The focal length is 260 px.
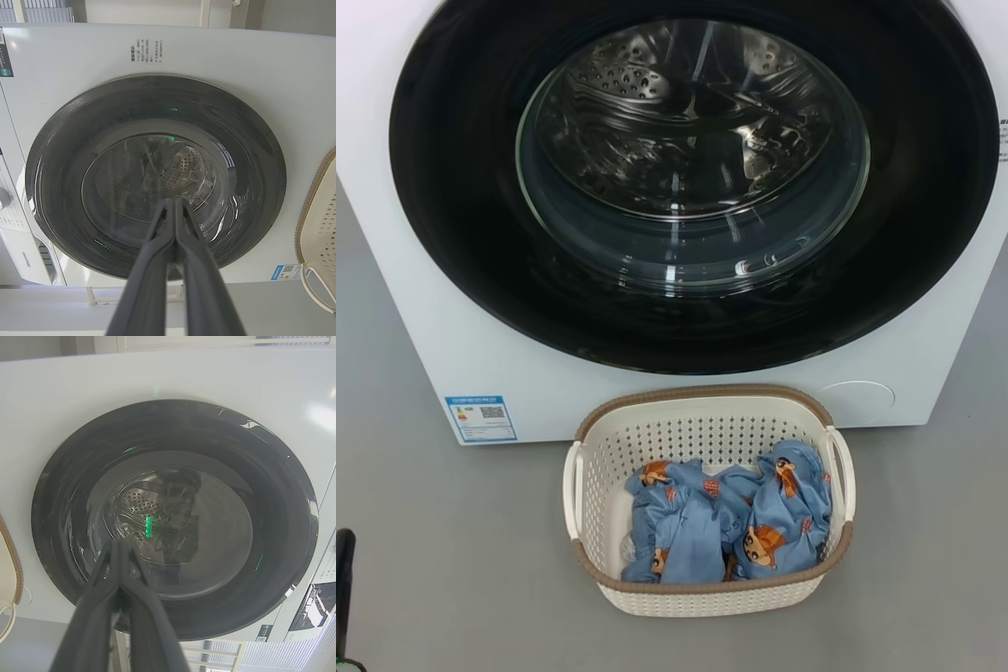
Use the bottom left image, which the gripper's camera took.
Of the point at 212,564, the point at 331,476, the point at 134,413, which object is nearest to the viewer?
the point at 134,413

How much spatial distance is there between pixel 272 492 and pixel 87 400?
12.01 inches

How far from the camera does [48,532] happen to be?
439 mm

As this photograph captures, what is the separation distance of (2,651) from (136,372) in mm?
795

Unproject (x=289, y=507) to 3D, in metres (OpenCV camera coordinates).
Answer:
(0.178, 0.006, 0.424)

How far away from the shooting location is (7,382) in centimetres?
33.5

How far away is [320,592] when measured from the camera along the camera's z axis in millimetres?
569

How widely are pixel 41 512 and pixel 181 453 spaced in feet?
0.824

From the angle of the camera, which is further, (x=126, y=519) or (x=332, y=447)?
(x=126, y=519)

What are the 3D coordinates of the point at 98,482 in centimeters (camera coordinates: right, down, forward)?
(-11.6, -3.4, 42.1)

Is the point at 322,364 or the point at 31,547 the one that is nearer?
the point at 322,364

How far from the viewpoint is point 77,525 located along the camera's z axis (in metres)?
0.450

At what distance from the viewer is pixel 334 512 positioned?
0.474 meters

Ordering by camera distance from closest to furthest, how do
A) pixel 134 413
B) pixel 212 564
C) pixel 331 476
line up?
1. pixel 134 413
2. pixel 331 476
3. pixel 212 564

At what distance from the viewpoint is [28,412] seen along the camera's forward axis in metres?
0.357

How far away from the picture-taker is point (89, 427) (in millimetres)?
350

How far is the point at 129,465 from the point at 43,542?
209mm

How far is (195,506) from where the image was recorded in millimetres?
502

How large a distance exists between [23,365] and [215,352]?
254 millimetres

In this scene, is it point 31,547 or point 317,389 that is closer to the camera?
point 317,389

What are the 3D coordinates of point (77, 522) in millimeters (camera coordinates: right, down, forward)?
(-161, 35, 448)

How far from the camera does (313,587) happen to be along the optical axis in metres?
0.560

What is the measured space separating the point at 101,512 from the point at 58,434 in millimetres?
165
